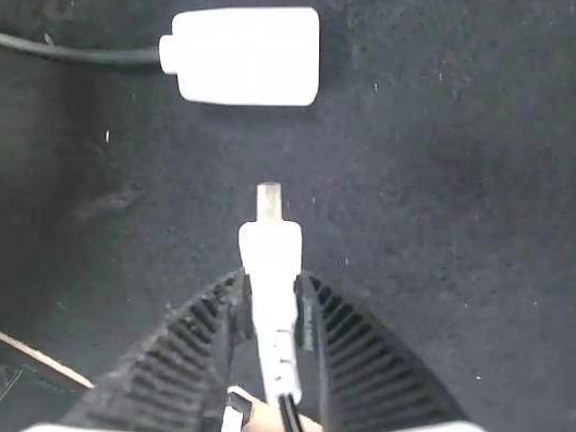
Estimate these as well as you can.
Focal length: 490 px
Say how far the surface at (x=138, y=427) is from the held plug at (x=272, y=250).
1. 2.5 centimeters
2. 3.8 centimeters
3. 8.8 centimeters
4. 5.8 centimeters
4
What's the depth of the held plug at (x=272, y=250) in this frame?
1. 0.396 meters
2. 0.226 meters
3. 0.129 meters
3
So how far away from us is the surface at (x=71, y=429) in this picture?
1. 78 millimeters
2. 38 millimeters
1
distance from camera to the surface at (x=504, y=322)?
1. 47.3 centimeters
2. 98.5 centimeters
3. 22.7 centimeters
3
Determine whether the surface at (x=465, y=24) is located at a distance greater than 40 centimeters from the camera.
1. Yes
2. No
2
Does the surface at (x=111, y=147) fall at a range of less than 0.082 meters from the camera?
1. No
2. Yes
1
